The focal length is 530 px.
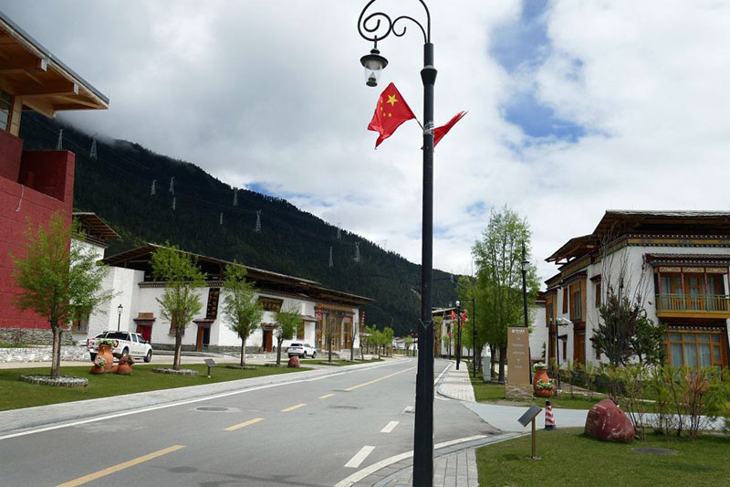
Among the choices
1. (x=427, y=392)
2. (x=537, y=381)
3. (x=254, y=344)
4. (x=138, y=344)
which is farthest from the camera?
(x=254, y=344)

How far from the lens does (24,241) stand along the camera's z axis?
29125 millimetres

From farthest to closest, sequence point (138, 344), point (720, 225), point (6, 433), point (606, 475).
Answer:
point (138, 344), point (720, 225), point (6, 433), point (606, 475)

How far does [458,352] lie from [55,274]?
4287cm

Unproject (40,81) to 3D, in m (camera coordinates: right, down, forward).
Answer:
(-18.01, -8.97, 29.41)

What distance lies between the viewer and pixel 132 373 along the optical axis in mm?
24562

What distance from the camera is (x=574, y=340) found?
37375mm

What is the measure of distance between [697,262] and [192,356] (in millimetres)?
39062

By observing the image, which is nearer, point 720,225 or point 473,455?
point 473,455

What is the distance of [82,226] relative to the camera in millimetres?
42875

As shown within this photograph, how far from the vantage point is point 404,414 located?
1592 centimetres

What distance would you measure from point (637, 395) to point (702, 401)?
1391 mm

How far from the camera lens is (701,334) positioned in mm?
28641

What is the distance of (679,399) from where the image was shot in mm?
12875

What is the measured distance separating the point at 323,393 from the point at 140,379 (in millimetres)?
7596

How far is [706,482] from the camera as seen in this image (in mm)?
8070

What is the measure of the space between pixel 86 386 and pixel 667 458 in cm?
1702

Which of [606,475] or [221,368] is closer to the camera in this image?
[606,475]

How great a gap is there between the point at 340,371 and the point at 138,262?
29.1m

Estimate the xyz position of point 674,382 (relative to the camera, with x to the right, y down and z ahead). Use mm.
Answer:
(7700, 3447, 13164)

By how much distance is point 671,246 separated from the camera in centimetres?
2917

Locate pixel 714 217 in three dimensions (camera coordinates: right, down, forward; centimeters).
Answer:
(1910, -144, 2891)
